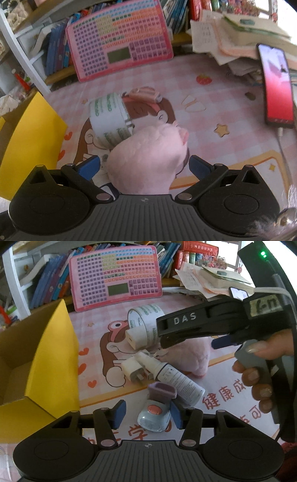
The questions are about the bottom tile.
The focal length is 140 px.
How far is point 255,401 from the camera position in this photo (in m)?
0.197

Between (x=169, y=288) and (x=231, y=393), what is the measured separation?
46.5 centimetres

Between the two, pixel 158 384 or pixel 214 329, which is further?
pixel 158 384

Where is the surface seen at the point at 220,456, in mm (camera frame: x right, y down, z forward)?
(31, 39, 46)

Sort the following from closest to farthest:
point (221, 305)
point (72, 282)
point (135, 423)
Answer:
point (221, 305) → point (135, 423) → point (72, 282)

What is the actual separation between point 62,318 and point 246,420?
1.164 feet

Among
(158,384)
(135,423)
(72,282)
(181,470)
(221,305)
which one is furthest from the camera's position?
(72,282)

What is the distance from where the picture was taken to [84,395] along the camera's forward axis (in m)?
0.210

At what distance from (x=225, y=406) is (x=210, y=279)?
0.402m

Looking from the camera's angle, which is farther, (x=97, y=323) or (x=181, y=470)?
(x=97, y=323)

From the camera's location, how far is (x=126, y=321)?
1.148ft

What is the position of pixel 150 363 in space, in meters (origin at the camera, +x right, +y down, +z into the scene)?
(0.002, -0.008, 0.209)

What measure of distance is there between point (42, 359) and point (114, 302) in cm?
37.5

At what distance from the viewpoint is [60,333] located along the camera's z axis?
0.176 metres

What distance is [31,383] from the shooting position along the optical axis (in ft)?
0.277

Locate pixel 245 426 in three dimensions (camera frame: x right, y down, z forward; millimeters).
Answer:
(58, 35, 64)

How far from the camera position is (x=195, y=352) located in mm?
192

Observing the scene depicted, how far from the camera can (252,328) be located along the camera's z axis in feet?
0.291

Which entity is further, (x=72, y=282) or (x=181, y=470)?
(x=72, y=282)

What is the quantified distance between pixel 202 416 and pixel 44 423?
155 millimetres

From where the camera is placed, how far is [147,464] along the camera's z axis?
1.82 inches

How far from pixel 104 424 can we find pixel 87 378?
0.580 ft

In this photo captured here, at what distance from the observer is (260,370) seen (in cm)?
10.2
